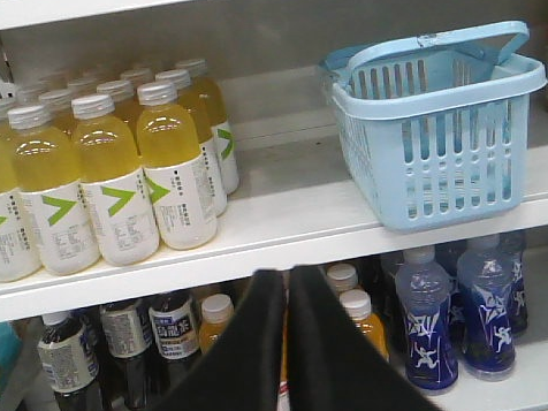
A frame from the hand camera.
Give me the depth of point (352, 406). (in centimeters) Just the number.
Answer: 7
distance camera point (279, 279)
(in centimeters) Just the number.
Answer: 11
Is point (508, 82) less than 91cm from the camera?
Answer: yes
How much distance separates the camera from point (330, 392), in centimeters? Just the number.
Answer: 7
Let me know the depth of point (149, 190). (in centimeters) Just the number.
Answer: 62
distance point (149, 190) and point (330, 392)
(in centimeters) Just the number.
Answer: 56
